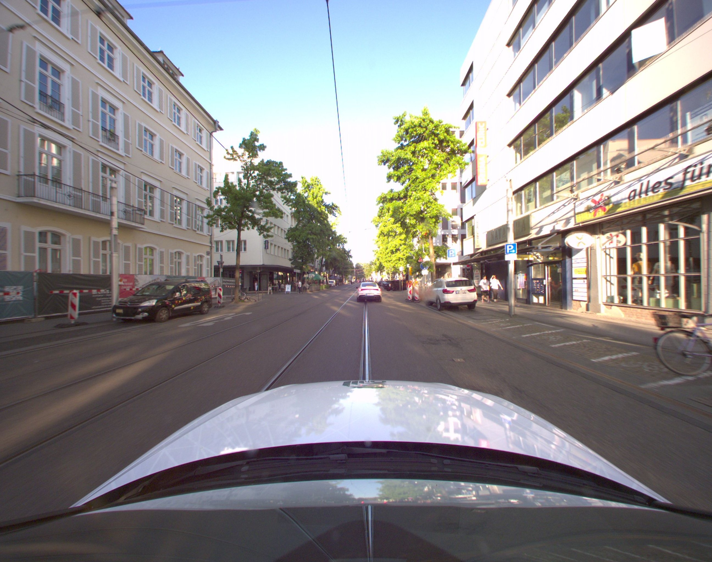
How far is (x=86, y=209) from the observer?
1339 centimetres

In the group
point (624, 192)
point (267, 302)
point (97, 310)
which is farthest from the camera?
point (267, 302)

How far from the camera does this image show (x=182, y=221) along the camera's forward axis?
20593 mm

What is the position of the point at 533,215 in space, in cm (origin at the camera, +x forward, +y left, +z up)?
(1396, -905, 330)

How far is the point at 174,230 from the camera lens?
19608mm

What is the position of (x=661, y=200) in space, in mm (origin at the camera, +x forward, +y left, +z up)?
(7886, -8905, 2312)

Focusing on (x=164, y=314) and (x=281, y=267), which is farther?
(x=281, y=267)

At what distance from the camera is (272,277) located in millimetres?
42836

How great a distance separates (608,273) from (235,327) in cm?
1438

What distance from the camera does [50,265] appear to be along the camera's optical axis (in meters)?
12.0

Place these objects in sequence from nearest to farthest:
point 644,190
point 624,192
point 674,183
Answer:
point 674,183 < point 644,190 < point 624,192

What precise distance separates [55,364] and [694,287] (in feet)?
52.1

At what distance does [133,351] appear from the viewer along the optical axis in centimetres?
611

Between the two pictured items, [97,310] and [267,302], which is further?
[267,302]

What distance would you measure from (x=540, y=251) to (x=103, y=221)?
77.5 feet

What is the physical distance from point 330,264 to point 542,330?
63.4 meters

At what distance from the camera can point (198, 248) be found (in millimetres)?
22357

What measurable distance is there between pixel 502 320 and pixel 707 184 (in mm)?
6217

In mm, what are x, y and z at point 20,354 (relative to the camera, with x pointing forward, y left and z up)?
(6252, 7996, -1740)

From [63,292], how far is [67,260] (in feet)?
6.61

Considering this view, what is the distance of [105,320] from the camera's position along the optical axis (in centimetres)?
1147

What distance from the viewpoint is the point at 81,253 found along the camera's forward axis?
1315cm

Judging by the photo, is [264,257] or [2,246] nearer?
[2,246]
